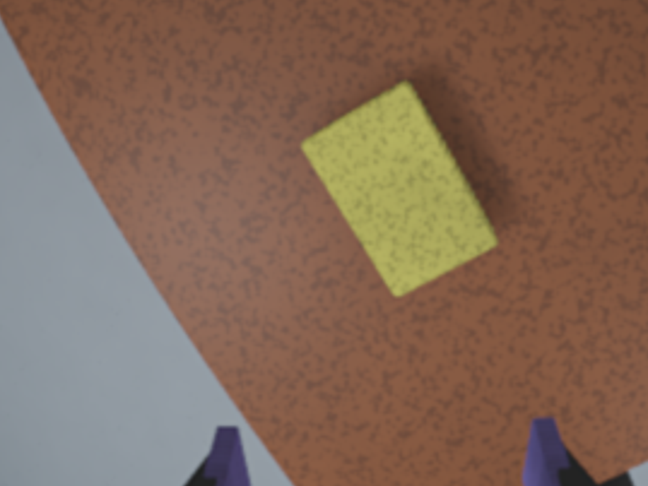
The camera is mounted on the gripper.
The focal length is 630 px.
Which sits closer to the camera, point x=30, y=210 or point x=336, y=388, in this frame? Of point x=30, y=210 and point x=336, y=388, nearest the camera position is point x=336, y=388.
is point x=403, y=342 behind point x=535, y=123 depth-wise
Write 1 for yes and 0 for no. 1
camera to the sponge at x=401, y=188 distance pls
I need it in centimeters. The distance from the camera to the sponge at x=401, y=188 comes out to 36.2 cm.
